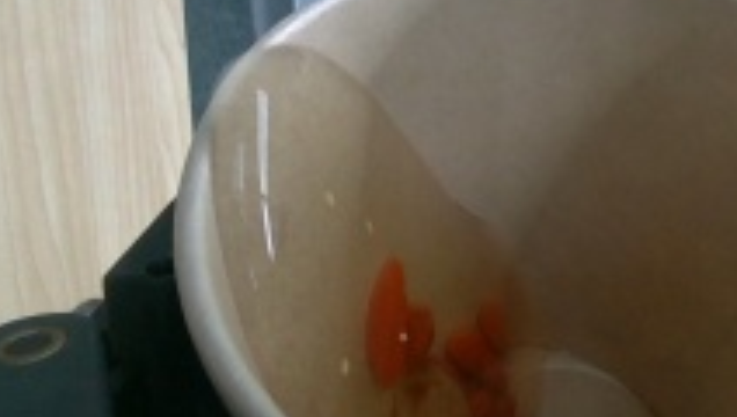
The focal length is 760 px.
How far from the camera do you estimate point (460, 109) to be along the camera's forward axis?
0.108 metres

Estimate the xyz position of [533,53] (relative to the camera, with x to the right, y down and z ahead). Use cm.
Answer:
(2.4, -2.2, 10.4)

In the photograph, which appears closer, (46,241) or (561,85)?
(561,85)

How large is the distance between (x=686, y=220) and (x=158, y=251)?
74mm

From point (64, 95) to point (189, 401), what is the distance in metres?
0.370

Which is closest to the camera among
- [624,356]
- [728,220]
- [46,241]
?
[728,220]

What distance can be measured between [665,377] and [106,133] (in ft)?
1.212

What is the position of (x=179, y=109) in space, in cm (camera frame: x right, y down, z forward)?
(-11.6, -6.3, 48.9)

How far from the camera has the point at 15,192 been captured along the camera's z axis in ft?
1.245

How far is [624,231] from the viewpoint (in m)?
0.120

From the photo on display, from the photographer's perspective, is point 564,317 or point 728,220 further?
point 564,317

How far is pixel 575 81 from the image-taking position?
0.107 meters

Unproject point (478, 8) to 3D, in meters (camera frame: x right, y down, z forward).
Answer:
(0.014, -0.026, 0.096)

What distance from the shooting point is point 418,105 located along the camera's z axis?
0.343 ft

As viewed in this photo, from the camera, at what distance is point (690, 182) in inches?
4.11

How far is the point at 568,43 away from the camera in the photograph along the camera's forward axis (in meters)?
0.103

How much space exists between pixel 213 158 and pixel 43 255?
13.50 inches

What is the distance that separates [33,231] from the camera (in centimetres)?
38.6

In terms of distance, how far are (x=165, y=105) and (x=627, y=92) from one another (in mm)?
407

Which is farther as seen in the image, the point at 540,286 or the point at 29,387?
the point at 540,286

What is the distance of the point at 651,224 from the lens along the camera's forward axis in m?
0.115

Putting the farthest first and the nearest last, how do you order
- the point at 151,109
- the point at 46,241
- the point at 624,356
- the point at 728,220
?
the point at 151,109
the point at 46,241
the point at 624,356
the point at 728,220
